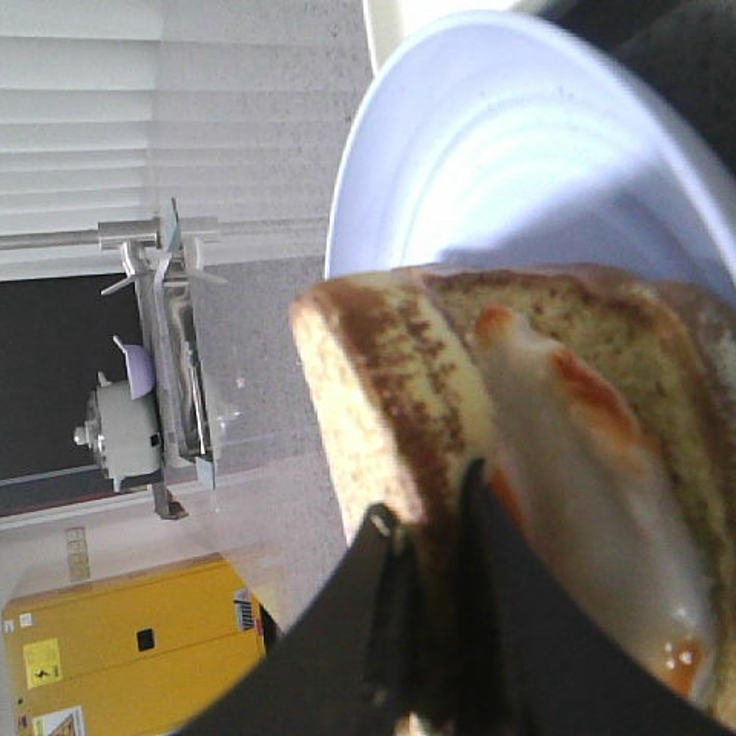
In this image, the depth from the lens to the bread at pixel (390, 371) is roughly 10.8 centimetres.
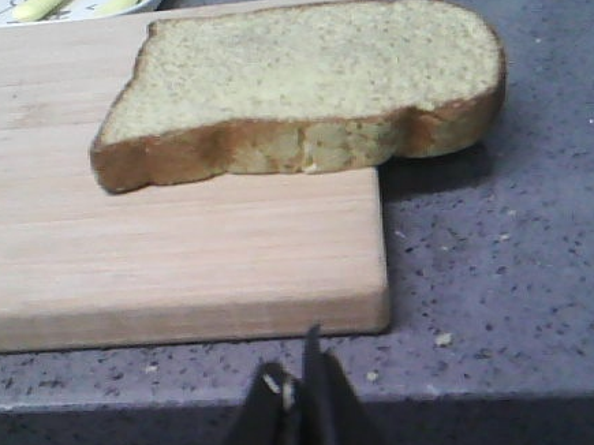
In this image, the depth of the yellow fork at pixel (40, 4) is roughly 43.2 centimetres.
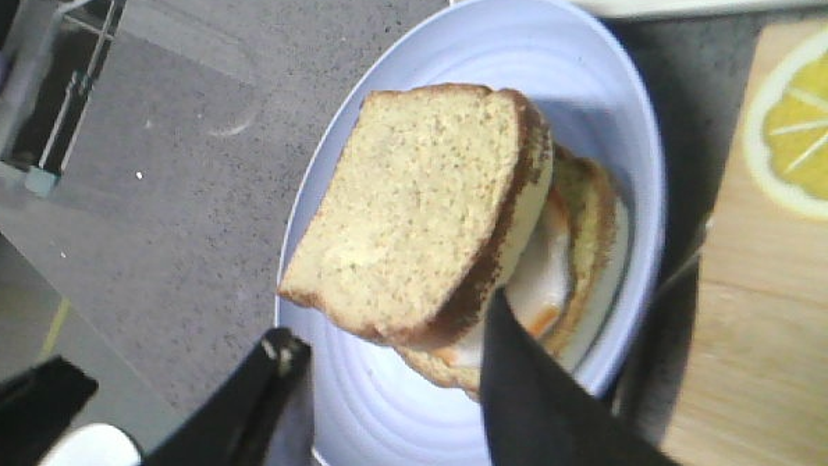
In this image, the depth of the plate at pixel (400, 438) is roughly 30.1 centimetres.
